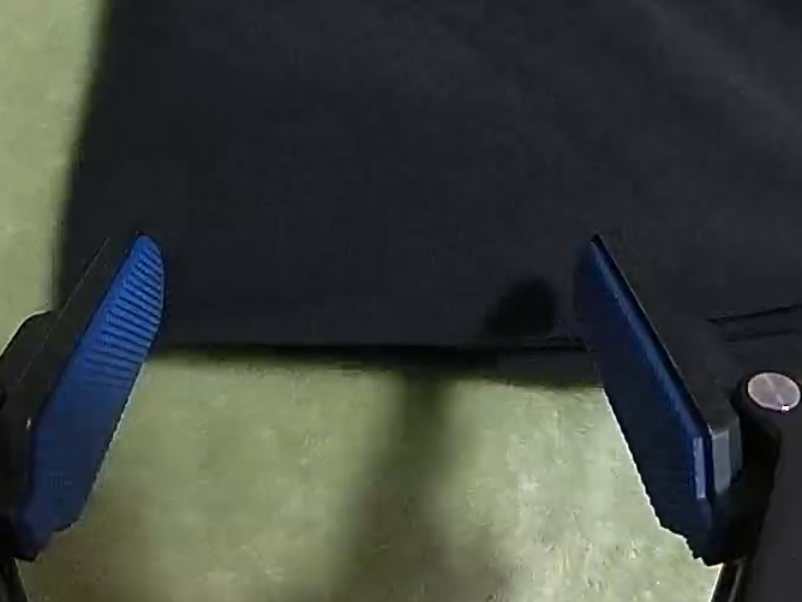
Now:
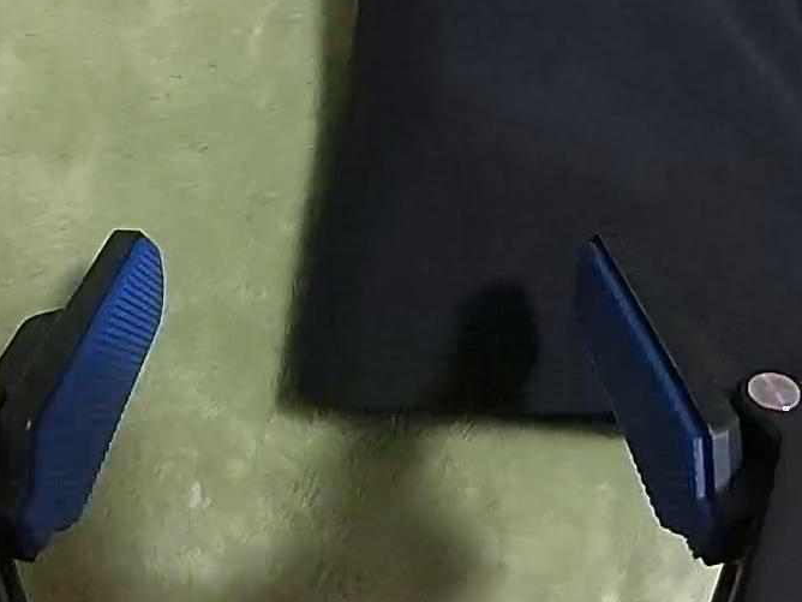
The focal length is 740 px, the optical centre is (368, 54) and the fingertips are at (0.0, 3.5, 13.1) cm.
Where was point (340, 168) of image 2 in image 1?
[104, 99]
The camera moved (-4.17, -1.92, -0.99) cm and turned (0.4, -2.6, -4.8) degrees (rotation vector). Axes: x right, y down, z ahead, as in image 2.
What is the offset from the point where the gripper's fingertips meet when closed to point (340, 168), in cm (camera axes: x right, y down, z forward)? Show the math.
In image 1: (104, 99)
Lens distortion: small
Without the rotation = (104, 99) rotated by (-0.4, 2.6, 4.8) degrees = (138, 83)
Parallax in x = 138 − 340 = -202 px
Pixels from centre = 138 − 368 = -230 px
Depth = (focal length × move right − pixels from centre × move ahead) / parallax = (740 × (-4.17) − (-230) × (-0.99)) / (-202) = (-3085.8 − 227.7) / (-202) = -3313.5 / (-202) = 16.4 cm
Right of the camera = (x − centre x) × depth / focal length = (340 − 368) × 16.4 / 740 = -0.6 cm
Down from the camera = (y − centre y) × depth / focal length = (168 − 54) × 16.4 / 740 = 2.5 cm
From the fingertips = (right, down, depth) − fingertips = (-0.6, 2.5, 16.4) − (0.0, 3.5, 13.1) = (-0.6, -1.0, 3.3) cm
Between the fingers? no
